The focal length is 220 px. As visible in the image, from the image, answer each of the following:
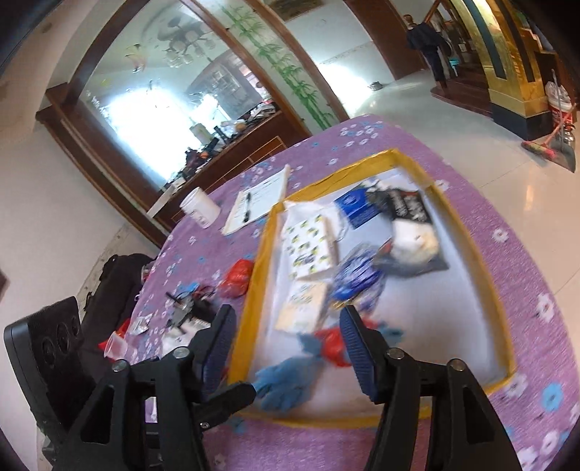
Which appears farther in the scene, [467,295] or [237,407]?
[467,295]

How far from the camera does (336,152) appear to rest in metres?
0.490

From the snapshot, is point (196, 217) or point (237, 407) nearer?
point (237, 407)

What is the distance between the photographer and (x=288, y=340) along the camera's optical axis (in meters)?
0.223

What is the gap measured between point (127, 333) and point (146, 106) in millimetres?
1446

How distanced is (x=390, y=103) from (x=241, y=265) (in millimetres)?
3421

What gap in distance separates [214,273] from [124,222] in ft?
6.076

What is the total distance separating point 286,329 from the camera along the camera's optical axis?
211 millimetres

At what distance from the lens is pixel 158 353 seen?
352 mm

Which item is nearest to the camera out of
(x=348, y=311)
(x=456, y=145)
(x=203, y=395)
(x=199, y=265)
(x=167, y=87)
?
(x=203, y=395)

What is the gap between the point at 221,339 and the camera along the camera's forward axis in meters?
0.086

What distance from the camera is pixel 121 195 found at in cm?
147.0

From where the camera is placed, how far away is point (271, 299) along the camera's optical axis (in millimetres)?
280

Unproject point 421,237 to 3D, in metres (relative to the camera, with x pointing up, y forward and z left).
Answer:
(0.000, 0.169, -0.113)

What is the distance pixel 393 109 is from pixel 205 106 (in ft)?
7.952

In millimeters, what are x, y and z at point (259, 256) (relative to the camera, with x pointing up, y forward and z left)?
(-29, 302, 41)

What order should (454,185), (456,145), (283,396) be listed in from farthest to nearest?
(456,145), (454,185), (283,396)

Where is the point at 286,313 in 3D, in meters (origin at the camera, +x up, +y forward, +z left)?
(-0.082, 0.225, 0.003)

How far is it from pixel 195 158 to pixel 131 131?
0.662 metres

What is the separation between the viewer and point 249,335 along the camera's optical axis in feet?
0.765

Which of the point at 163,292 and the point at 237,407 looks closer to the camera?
the point at 237,407

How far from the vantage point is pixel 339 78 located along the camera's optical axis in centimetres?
343.0

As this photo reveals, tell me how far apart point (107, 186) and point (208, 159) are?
997 mm
